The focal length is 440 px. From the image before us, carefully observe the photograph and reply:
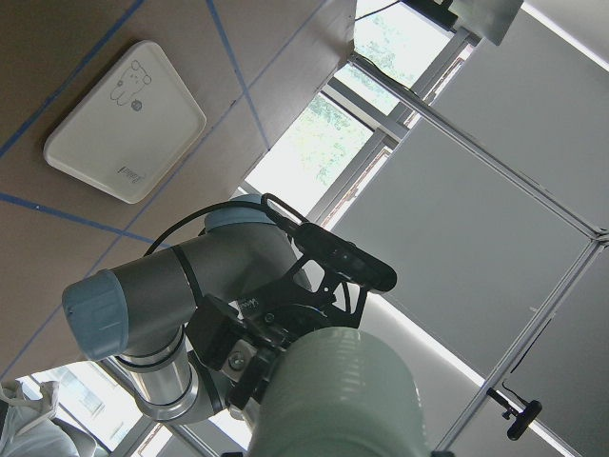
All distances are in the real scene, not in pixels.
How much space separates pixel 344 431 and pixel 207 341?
101mm

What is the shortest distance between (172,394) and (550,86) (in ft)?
8.000

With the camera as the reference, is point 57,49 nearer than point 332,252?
No

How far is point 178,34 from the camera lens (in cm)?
65.0

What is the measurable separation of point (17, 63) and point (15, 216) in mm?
247

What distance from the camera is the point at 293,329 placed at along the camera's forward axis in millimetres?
302

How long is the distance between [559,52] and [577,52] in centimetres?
8.5

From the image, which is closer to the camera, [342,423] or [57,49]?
[342,423]

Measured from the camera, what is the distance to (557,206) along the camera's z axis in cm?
127.8

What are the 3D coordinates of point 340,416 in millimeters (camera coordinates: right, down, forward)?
(13, 66, 156)

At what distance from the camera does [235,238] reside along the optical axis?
0.443 metres

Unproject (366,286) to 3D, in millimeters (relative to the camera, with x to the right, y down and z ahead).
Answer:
(49, 44, 347)

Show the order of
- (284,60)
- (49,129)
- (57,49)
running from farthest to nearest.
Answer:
(284,60) > (49,129) > (57,49)

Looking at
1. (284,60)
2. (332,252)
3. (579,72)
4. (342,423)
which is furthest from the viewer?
(579,72)

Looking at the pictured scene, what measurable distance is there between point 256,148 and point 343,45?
375mm

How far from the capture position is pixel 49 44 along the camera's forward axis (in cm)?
48.6

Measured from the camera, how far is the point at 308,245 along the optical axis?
36.0cm

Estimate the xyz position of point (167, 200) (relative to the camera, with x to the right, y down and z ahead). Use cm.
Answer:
(-30.7, -6.7, 99.3)

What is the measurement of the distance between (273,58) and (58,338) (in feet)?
2.613

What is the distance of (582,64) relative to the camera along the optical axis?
88.22 inches

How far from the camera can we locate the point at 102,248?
0.896 m

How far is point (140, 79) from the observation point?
2.113 feet

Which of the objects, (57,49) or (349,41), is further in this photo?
(349,41)
